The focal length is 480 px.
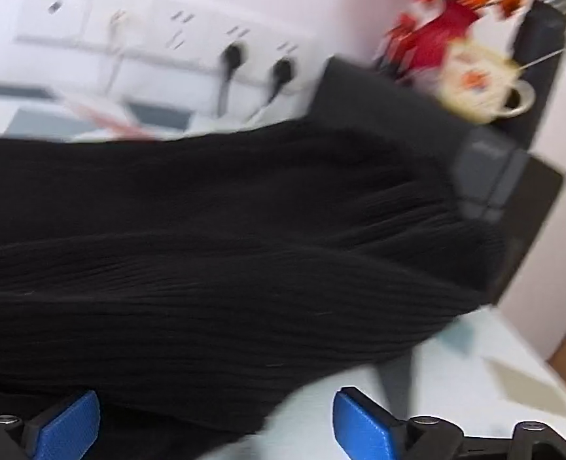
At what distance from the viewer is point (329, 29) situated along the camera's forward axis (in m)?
0.755

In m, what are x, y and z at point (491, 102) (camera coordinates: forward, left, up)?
(0.618, -0.290, 0.179)

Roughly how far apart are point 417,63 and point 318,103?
18.2cm

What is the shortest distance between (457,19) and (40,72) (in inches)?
24.89

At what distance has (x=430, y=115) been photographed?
571 mm

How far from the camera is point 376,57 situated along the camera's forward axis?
0.808 m

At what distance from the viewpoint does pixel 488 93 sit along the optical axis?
0.611 m

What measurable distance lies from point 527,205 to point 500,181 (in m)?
0.113

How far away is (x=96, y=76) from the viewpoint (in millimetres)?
637

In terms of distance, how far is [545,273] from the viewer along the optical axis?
1511 mm

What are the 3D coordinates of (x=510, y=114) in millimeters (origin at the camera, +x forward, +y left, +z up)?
(637, -330, 169)

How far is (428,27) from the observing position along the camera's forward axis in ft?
2.344

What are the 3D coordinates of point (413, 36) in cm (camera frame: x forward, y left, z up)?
(71.6, -21.2, 30.6)

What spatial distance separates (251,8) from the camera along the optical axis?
685 millimetres

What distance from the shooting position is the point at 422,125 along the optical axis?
57.5cm

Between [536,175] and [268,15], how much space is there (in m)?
0.472

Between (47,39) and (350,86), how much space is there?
414 millimetres

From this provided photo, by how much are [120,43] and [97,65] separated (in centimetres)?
4.5
